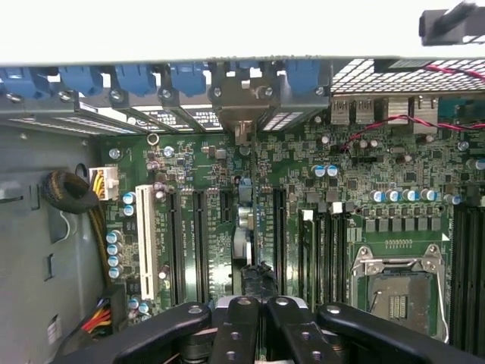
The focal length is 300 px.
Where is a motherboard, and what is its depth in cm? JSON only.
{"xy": [345, 214], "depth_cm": 21.9}
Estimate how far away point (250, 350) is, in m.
0.077
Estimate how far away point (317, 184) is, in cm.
23.1
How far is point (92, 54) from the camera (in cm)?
7.8
